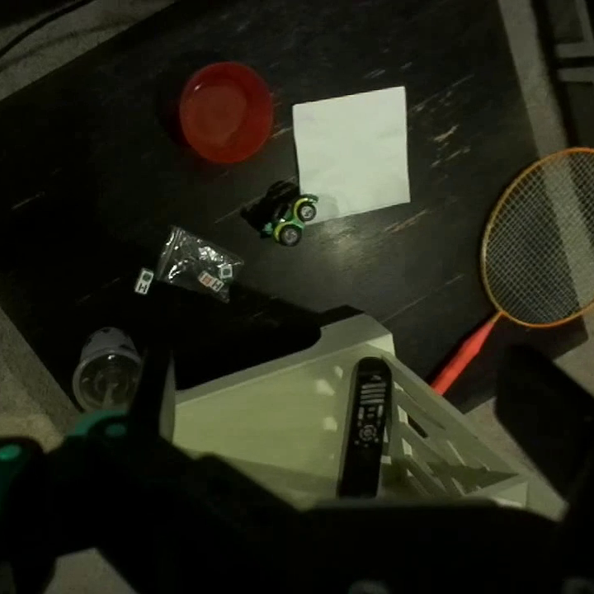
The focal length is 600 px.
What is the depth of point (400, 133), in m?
0.872
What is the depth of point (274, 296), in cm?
91.8
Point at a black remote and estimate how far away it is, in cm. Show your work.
Location: (369, 421)
Edge pixels: (346, 425), (389, 431)
Size in pixels = sqrt((389 - 346)**2 + (431 - 425)**2) = 43 px
Actual size ~ 6.5 cm
Depth = focal length * actual size / size in pixels = 600 * 6.5 / 43 = 90.7 cm
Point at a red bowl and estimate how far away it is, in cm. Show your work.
Location: (225, 113)
Edge pixels: (226, 61), (226, 163)
Size in pixels = 163 - 61 = 102 px
Actual size ~ 12.6 cm
Depth = focal length * actual size / size in pixels = 600 * 12.6 / 102 = 74.1 cm
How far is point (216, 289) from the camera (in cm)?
88.8
